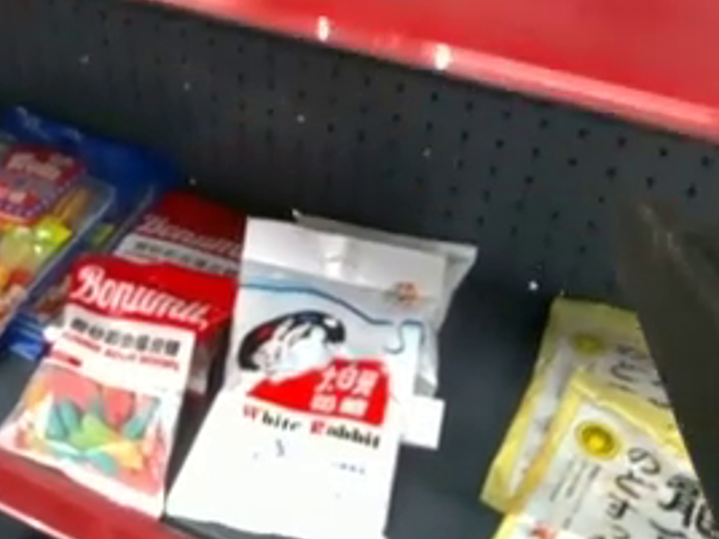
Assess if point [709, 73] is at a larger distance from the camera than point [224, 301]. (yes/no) no
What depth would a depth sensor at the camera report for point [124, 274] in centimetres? The camera is 62.5 centimetres from point [124, 274].
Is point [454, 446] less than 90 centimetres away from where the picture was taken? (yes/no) yes
